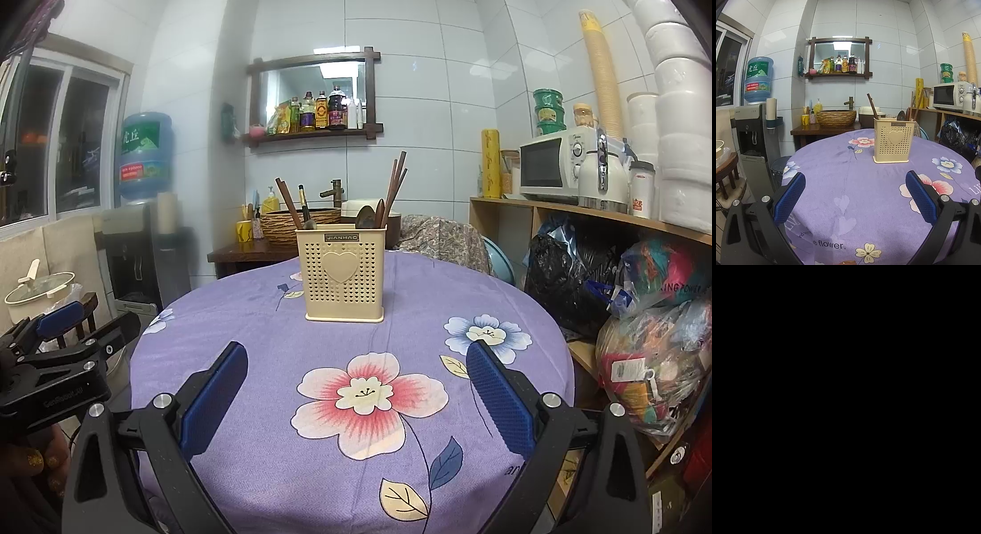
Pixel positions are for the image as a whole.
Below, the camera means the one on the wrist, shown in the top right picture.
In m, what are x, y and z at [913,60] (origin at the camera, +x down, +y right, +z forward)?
(-0.985, 0.855, 1.303)

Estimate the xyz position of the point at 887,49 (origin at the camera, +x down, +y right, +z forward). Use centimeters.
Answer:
(-104.8, 47.1, 127.5)

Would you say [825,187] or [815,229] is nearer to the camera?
[815,229]

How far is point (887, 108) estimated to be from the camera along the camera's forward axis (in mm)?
1442

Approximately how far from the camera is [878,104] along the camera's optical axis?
142.9cm

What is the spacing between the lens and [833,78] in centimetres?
134.4

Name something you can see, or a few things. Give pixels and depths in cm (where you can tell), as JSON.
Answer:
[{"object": "microwave", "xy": [952, 94], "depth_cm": 75.9}, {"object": "purple floral tablecloth", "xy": [855, 163], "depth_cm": 42.5}, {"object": "water jug", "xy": [758, 79]}]

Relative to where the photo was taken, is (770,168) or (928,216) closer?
(928,216)

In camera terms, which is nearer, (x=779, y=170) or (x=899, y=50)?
(x=779, y=170)

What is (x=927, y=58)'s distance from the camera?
44.55 inches

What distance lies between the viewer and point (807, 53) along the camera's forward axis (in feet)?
4.02

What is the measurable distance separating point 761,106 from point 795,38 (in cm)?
72.0

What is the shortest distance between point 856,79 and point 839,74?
0.676 ft

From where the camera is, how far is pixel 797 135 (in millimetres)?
1085

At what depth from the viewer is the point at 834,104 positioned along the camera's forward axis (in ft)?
4.62

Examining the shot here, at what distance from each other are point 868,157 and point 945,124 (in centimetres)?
78.9

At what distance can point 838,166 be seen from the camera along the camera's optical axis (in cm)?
40.1

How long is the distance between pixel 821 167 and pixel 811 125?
898mm
